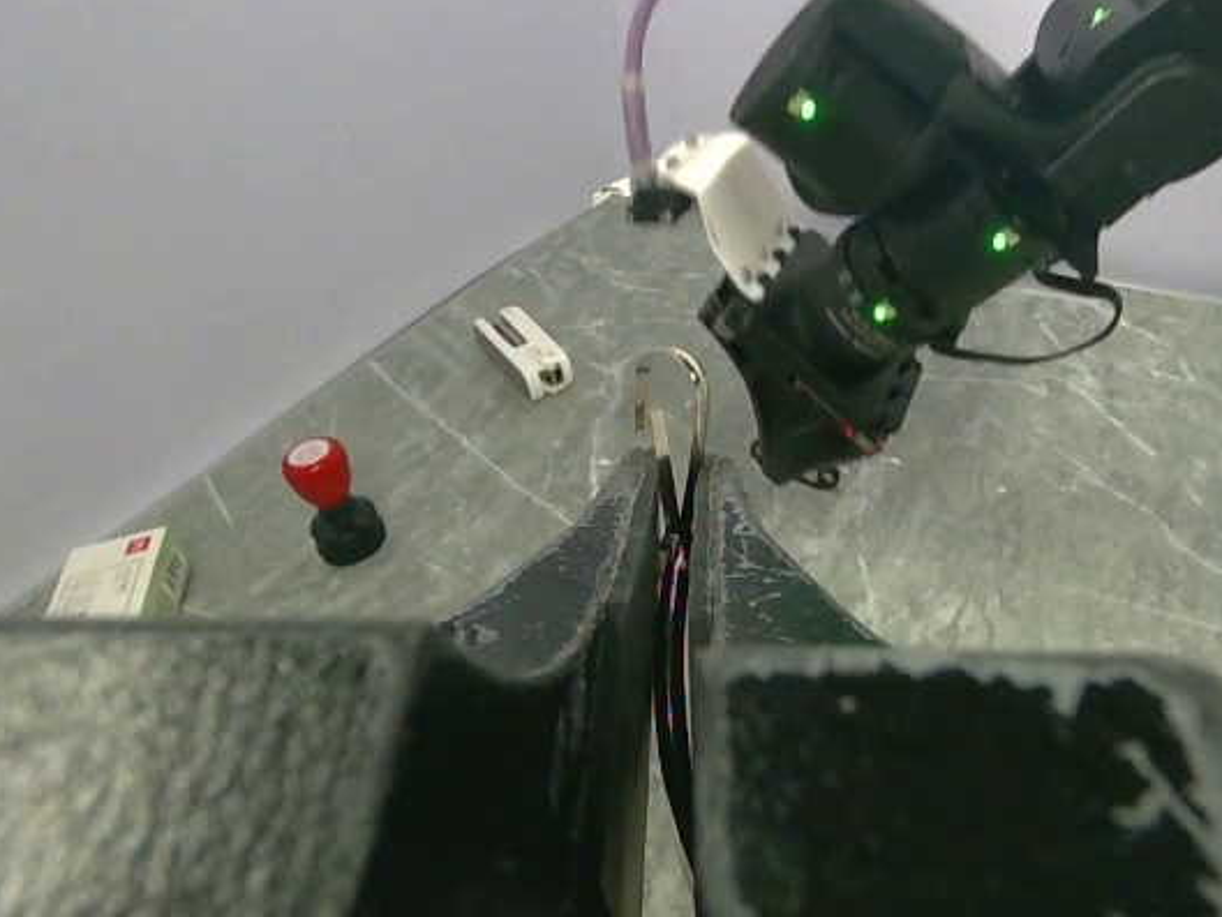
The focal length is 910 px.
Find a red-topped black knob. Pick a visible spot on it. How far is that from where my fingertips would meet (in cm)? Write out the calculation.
Where the fingertips would meet: at (730, 483), depth ~ 14.9 cm
Red-topped black knob: at (347, 530), depth ~ 53.8 cm
Forward = object depth - fingertip depth = 53.8 - 14.9 = 38.9 cm
Right of the fingertips ~ -22.5 cm
Down from the fingertips ~ 7.7 cm
Straight-line distance = sqrt(forward**2 + right**2 + down**2) = sqrt(38.9**2 + (-22.5)**2 + 7.7**2) = 45.6 cm
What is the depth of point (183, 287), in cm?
61.7
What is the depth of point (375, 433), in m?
0.65
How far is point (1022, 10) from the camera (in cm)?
68.6
